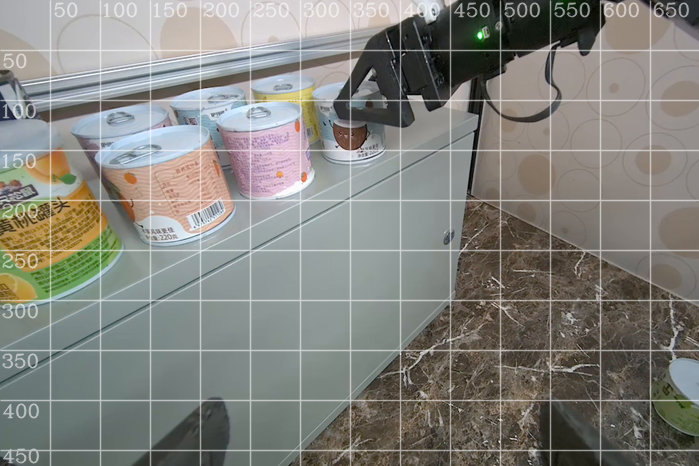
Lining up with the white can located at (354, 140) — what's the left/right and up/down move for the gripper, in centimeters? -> 2.6 left / 2.1 up
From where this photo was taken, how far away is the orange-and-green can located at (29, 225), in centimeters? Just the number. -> 18.0
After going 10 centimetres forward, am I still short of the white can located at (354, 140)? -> yes
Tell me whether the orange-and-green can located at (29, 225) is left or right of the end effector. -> left
